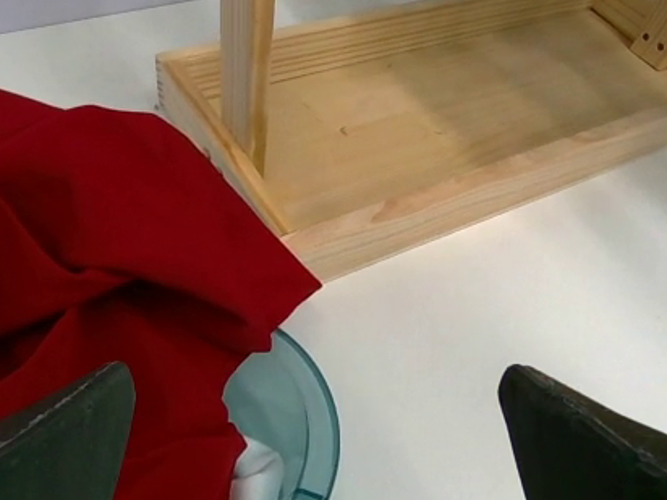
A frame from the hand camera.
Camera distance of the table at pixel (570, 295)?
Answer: Somewhere near 50.1 cm.
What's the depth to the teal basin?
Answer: Around 30.5 cm.
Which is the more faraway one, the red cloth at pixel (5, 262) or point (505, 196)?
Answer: Point (505, 196), by depth.
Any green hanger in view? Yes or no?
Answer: no
